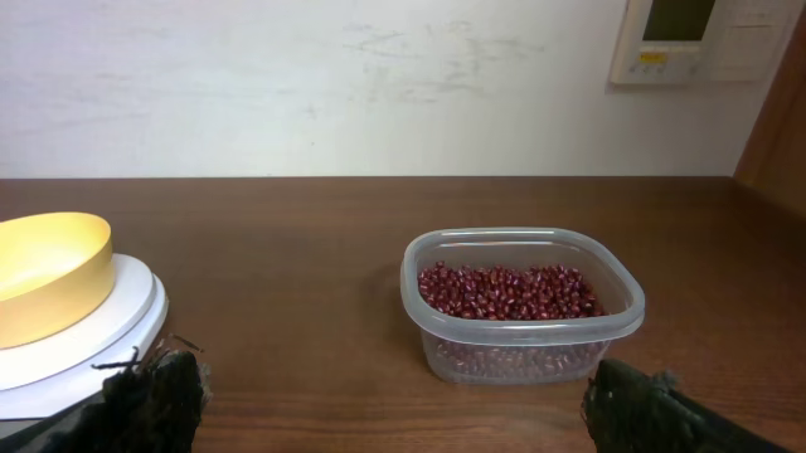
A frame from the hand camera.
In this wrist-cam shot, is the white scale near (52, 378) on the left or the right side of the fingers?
Left.
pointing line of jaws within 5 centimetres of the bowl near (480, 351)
No.
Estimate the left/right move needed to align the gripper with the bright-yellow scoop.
22.8 centimetres left.
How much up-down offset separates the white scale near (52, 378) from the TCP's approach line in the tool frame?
12.9 centimetres down.
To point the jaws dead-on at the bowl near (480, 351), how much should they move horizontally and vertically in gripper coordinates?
5.2 centimetres right / 11.6 centimetres down.
